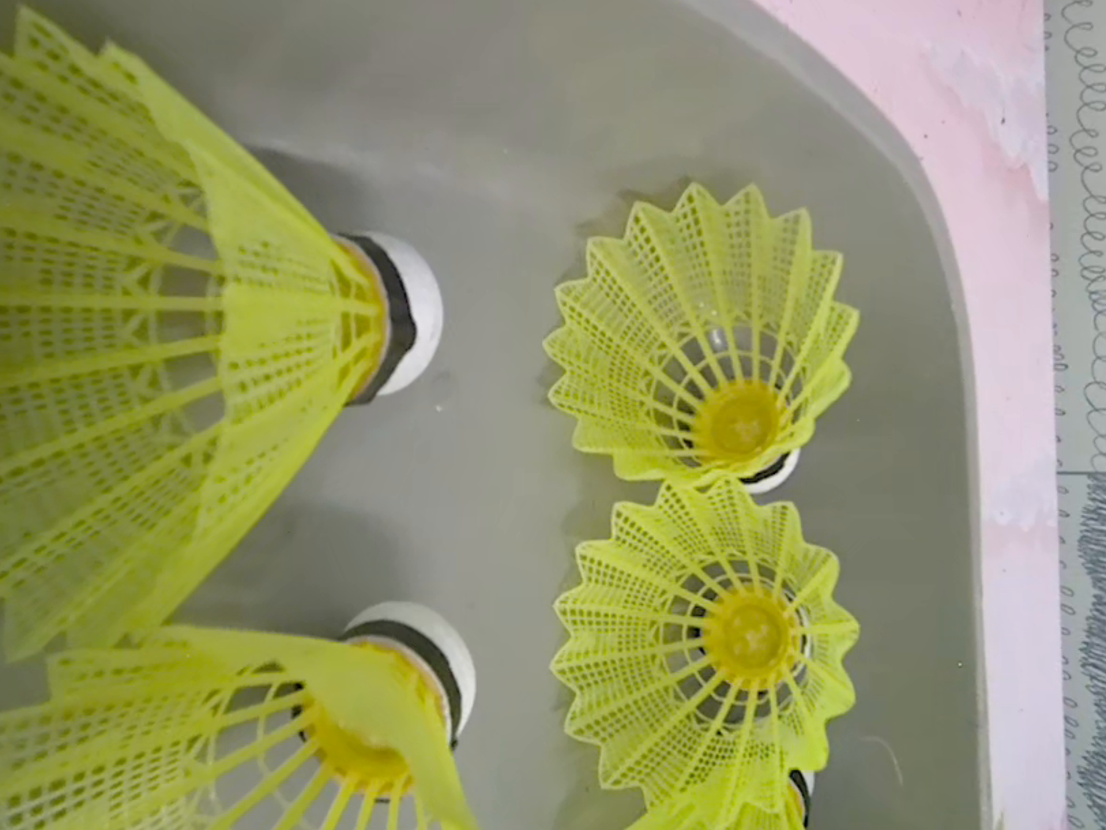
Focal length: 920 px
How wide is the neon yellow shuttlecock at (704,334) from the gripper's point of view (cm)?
About 6.0 centimetres across.
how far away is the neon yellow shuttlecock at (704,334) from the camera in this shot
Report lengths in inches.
Depth: 8.2 inches.
